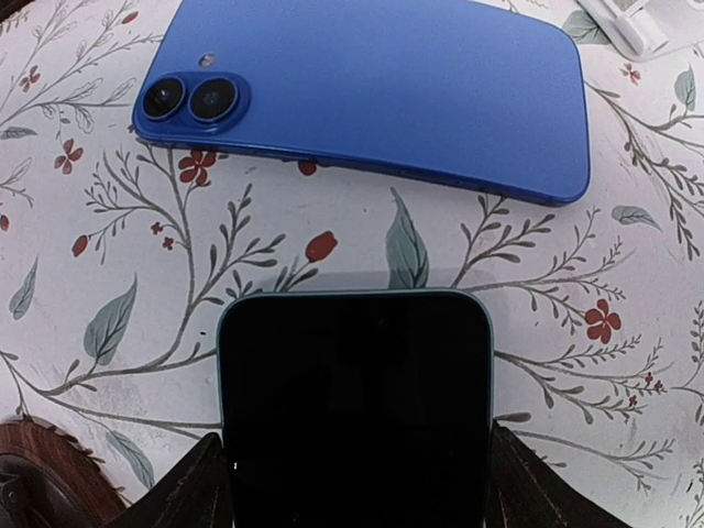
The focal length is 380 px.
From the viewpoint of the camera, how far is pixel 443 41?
0.339ft

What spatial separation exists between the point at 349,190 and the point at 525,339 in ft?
0.217

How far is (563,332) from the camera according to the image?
0.099 metres

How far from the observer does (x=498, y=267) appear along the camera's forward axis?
101 millimetres

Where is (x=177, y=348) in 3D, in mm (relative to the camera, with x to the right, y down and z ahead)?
(-51, 25, 99)

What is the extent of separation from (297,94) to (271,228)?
4.0 centimetres

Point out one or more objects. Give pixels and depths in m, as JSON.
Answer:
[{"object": "teal-edged phone", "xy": [354, 395], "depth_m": 0.088}, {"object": "blue phone", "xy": [374, 88], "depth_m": 0.101}]

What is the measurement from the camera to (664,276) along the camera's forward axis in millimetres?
101

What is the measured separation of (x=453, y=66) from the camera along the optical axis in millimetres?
102

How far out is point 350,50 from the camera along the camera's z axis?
4.04 inches

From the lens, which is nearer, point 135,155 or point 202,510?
point 202,510

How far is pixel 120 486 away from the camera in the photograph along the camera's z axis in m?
0.093

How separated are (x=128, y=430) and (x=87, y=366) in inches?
0.98

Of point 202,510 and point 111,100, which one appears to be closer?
point 202,510

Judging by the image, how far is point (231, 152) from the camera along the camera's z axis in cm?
10.4

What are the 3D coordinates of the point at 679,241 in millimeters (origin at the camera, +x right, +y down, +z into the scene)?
(120, -7, 102)

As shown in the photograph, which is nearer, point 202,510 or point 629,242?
point 202,510

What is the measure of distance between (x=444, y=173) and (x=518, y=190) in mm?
22
